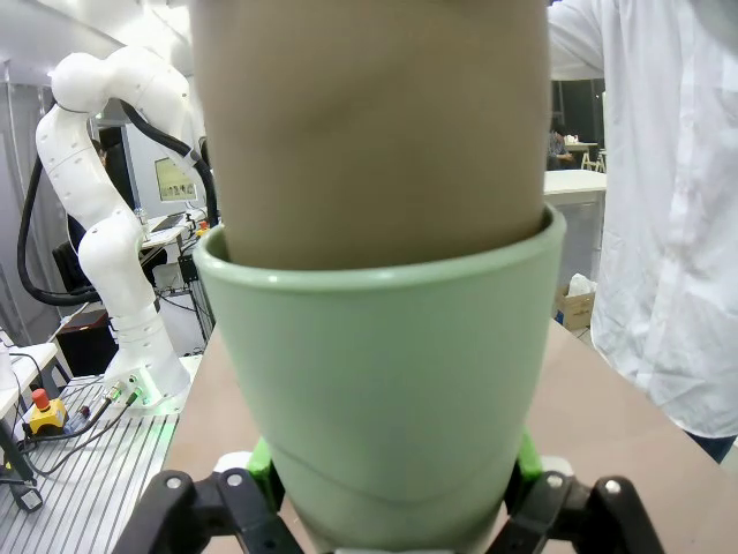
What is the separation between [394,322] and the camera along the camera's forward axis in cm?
5.7

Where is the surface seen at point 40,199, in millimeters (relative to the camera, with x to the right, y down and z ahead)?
(-3597, -1004, 3438)

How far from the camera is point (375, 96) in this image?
50 mm

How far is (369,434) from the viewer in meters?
0.07

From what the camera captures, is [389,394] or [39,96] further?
[39,96]

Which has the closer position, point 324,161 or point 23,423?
point 324,161

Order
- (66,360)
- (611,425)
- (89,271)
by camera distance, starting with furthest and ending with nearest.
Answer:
(66,360) → (89,271) → (611,425)

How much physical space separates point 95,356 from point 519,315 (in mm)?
2577

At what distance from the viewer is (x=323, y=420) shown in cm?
6.8

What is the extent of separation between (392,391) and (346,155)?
1.41 inches

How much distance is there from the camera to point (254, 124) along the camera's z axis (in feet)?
0.18

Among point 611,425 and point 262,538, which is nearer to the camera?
point 262,538

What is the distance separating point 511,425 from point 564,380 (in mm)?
489

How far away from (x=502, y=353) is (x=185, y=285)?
2.59m

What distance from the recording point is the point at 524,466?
0.322ft

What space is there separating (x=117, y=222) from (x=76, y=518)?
0.55 metres

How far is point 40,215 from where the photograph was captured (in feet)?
11.35

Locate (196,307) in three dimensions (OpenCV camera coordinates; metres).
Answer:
(-1.047, 0.102, 2.362)

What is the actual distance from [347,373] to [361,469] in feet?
0.07

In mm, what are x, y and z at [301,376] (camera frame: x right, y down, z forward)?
(-11, 14, 64)

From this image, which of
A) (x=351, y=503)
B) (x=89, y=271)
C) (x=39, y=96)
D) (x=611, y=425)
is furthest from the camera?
(x=39, y=96)

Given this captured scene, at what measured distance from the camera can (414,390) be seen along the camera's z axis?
0.06 metres

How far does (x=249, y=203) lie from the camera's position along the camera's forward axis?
0.199 ft
